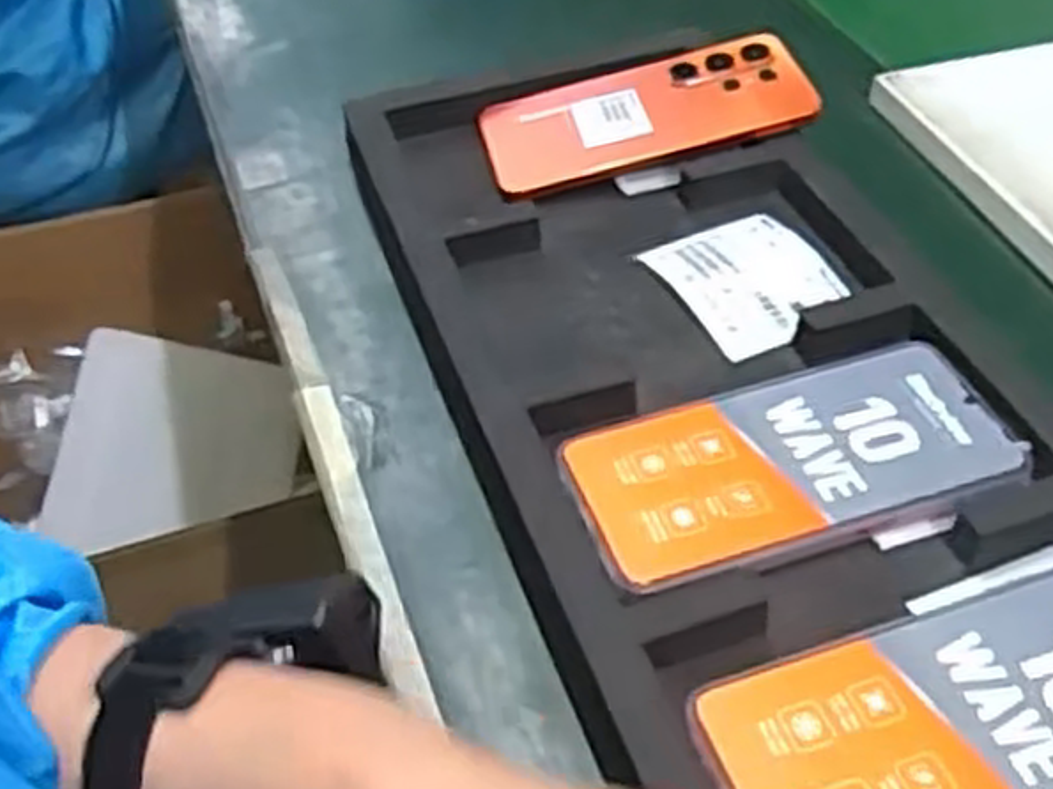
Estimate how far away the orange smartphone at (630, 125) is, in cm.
66.6
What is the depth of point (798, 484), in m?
0.487
